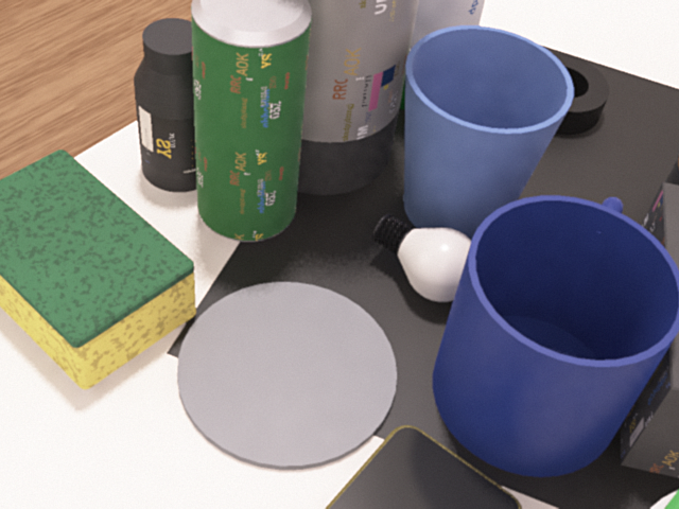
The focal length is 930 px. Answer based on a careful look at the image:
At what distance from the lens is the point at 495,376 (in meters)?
0.382

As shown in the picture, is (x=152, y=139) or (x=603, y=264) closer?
(x=603, y=264)

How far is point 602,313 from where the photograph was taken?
1.466ft

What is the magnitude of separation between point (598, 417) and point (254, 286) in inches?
7.17

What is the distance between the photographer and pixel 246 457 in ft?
1.345

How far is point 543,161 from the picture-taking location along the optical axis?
22.10 inches

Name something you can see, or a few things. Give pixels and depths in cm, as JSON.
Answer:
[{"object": "can", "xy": [248, 112], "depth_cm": 42.5}, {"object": "bottle", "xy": [167, 106], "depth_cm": 47.0}, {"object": "mug", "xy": [566, 306], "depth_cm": 46.2}, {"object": "cup", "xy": [481, 93], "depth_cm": 50.9}]

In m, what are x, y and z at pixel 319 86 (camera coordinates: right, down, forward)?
(-0.010, -0.084, 0.467)

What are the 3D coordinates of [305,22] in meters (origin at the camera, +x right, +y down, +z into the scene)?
(-0.015, -0.102, 0.409)

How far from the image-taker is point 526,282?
455 mm

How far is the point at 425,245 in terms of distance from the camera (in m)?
0.461

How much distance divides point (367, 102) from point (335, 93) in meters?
0.020

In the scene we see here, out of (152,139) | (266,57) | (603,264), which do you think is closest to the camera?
(266,57)

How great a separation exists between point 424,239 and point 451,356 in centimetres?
7.6

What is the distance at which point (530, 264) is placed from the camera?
1.459 ft

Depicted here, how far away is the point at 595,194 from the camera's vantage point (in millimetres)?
547

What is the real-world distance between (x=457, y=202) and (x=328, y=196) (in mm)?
82
